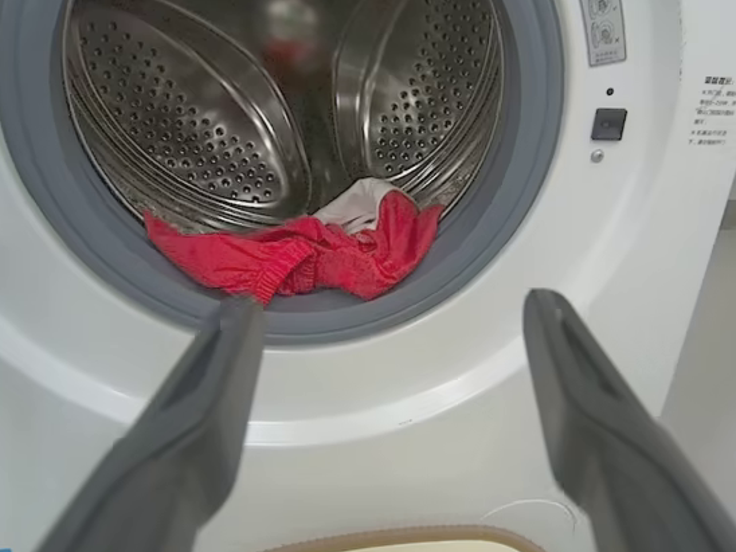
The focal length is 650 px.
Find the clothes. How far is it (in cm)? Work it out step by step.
Position in the image: (293, 253)
Opposite edges: (173, 263), (435, 238)
Size in the image = sqrt((435 - 173)^2 + (263 - 238)^2) = 263 px
True size ≈ 19.5 cm
Distance from the camera = focal length * true size / size in the image = 650 * 19.5 / 263 = 48.2 cm
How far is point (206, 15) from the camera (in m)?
0.708
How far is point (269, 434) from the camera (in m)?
0.494
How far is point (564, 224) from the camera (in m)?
0.472
